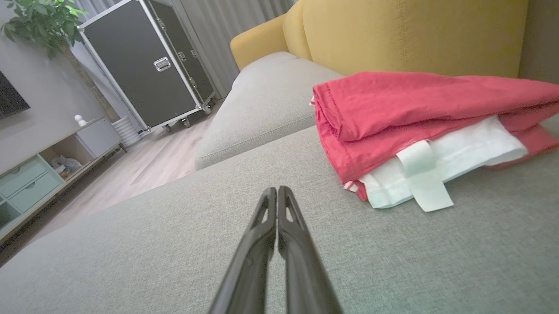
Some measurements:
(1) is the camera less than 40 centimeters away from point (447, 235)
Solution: Yep
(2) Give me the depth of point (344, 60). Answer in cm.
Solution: 84.8 centimeters
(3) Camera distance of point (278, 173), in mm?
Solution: 305 millimeters
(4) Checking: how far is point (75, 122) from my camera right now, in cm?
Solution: 258.5 centimeters
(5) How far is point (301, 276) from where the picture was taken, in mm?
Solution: 60 millimeters
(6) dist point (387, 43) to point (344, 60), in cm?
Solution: 32.2 centimeters
